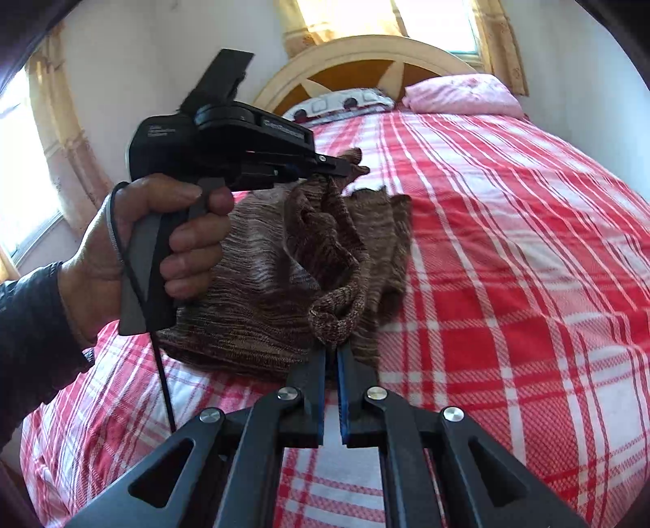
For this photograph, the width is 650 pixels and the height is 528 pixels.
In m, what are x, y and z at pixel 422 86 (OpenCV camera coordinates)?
(0.455, -0.922, 0.863)

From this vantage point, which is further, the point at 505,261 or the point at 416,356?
the point at 505,261

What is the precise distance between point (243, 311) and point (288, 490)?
0.119 meters

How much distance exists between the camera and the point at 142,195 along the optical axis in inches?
4.00

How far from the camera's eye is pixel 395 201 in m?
0.262

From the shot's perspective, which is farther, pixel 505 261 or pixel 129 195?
pixel 505 261

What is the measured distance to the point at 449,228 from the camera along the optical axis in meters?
0.230

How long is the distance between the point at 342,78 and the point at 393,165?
4.298 ft

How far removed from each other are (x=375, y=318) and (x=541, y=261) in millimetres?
166

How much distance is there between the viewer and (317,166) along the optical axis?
0.630 feet

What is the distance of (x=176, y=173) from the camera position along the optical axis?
0.369ft

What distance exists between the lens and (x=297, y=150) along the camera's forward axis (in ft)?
0.497

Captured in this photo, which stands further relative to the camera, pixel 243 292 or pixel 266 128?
pixel 243 292

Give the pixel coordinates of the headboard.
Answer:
(358, 56)

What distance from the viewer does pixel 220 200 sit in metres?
0.141

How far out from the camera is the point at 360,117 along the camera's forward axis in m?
1.009

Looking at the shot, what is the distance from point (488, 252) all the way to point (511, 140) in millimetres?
521

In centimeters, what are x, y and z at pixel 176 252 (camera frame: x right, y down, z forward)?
(-8.9, -1.6, 12.7)
